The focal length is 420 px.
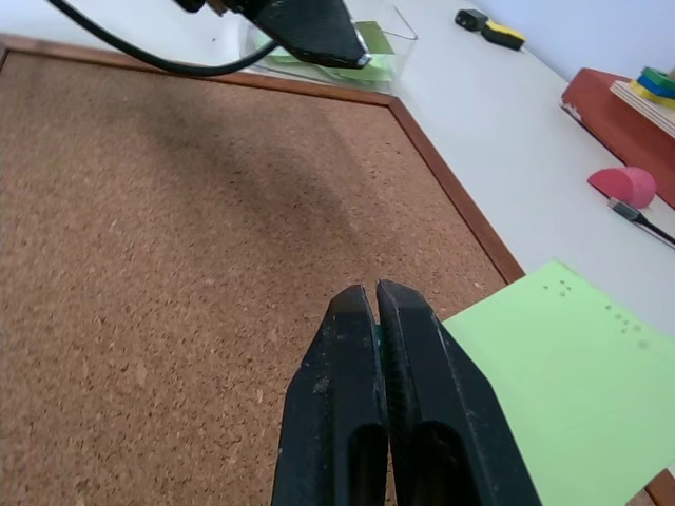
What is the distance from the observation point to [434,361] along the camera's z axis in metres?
0.069

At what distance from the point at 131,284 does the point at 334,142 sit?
0.170 metres

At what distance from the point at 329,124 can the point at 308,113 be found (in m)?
0.018

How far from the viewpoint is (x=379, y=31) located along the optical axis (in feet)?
1.151

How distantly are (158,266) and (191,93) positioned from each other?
0.150 meters

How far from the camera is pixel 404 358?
0.070 metres

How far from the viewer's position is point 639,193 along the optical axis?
381 mm

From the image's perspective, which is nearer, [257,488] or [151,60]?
[257,488]

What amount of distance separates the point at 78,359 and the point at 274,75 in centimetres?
28.0

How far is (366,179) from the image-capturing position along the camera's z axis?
266 millimetres

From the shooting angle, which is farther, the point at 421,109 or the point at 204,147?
the point at 421,109

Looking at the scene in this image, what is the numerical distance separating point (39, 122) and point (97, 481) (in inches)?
7.05

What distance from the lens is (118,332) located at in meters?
0.151

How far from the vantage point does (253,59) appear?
29.9cm

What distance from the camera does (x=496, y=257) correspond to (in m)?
0.250

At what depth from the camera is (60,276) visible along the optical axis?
0.518ft

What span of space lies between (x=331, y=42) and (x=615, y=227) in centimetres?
31.2

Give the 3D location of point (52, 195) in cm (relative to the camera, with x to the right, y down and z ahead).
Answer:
(-12.1, -2.6, 18.2)

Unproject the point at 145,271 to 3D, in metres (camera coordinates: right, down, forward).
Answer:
(-0.075, 0.007, 0.171)

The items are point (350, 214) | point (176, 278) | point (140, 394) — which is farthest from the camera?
point (350, 214)

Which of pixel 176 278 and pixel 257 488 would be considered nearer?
pixel 257 488

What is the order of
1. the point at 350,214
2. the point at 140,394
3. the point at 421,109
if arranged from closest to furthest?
the point at 140,394 → the point at 350,214 → the point at 421,109

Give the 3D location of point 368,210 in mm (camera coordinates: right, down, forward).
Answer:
(23, -26, 245)
